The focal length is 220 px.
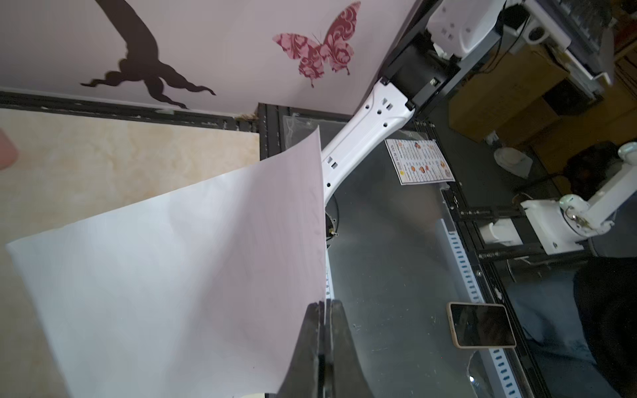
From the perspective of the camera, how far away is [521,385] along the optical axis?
1.502 ft

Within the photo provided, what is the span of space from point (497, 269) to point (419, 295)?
273 millimetres

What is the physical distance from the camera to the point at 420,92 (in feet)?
0.89

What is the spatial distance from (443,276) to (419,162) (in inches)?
12.10

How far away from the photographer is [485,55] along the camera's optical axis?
24.4 centimetres

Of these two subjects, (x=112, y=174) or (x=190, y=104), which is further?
(x=190, y=104)

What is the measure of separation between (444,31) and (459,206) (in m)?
0.52

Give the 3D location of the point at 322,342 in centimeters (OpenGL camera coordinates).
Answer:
(0.1, -4.8, -7.5)

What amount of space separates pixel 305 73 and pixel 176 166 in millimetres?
336

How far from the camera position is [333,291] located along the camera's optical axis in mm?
428

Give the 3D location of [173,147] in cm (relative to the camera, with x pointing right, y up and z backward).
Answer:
(-30.1, 8.2, -45.3)

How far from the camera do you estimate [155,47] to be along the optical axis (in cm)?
42.0

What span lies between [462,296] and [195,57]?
29.77 inches

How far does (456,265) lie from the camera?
54.6cm

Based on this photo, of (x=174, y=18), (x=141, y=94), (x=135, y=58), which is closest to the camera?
(x=174, y=18)

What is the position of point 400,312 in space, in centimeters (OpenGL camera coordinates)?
(16.1, -23.1, -45.1)

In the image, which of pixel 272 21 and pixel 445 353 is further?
pixel 445 353

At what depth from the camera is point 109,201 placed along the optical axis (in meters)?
0.38

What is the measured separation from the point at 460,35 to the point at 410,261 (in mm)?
417

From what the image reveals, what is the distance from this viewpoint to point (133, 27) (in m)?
0.39

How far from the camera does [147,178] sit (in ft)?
1.35

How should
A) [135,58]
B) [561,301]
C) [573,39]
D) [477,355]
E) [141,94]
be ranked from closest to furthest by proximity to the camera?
[573,39] → [135,58] → [477,355] → [141,94] → [561,301]

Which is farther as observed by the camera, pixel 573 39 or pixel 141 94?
pixel 141 94
